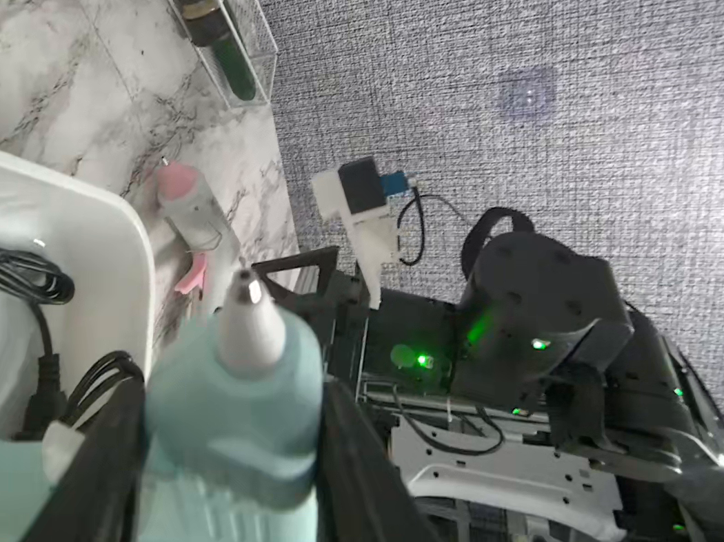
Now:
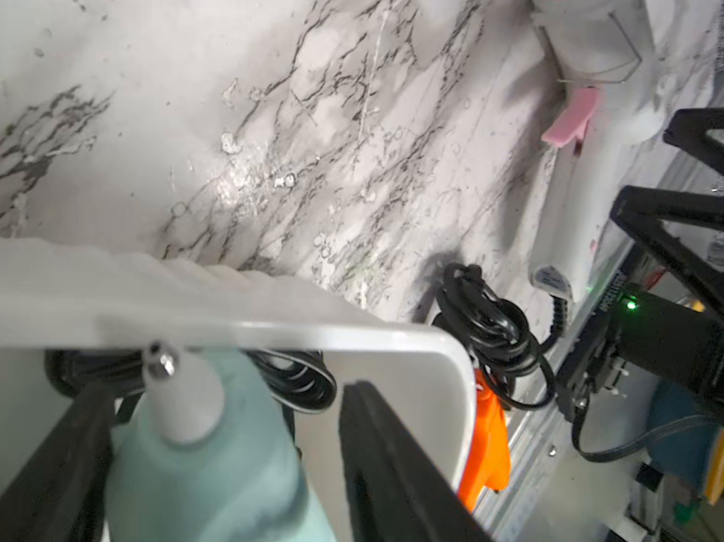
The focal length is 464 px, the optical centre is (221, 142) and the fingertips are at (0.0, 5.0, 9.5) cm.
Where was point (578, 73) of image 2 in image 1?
[194, 245]
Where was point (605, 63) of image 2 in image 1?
[204, 238]
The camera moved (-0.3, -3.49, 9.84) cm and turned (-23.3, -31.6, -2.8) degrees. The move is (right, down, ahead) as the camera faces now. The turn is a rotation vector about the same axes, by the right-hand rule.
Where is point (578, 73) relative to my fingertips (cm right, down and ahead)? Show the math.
In image 1: (194, 245)
Lens distortion: small
Without the rotation = (194, 245) rotated by (23.3, 31.6, 2.8) degrees = (473, 55)
Parallax in x = 473 − 578 = -105 px
Pixels from centre = 473 − 221 = 252 px
Depth = (focal length × move right − pixels from centre × move ahead) / parallax = (464 × (-0.3) − 252 × 9.84) / (-105) = (-139.2 − 2479.68) / (-105) = -2618.88 / (-105) = 24.9 cm
Right of the camera ≈ 19.1 cm
Down from the camera ≈ -3.5 cm
From the fingertips = (right, down, depth) − fingertips = (19.1, -3.5, 24.9) − (0.0, 5.0, 9.5) = (19.1, -8.5, 15.4) cm
Would the fingertips close on that exact spot? no
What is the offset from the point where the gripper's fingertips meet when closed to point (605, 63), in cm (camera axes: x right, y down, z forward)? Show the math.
In image 1: (204, 238)
Lens distortion: small
Without the rotation = (204, 238) rotated by (23.3, 31.6, 2.8) degrees = (487, 47)
Parallax in x = 487 − 605 = -118 px
Pixels from centre = 487 − 221 = 266 px
Depth = (focal length × move right − pixels from centre × move ahead) / parallax = (464 × (-0.3) − 266 × 9.84) / (-118) = (-139.2 − 2617.44) / (-118) = -2756.64 / (-118) = 23.4 cm
Right of the camera ≈ 19.4 cm
Down from the camera ≈ -3.8 cm
From the fingertips = (right, down, depth) − fingertips = (19.4, -3.8, 23.4) − (0.0, 5.0, 9.5) = (19.4, -8.8, 13.9) cm
Would the fingertips close on that exact spot? no
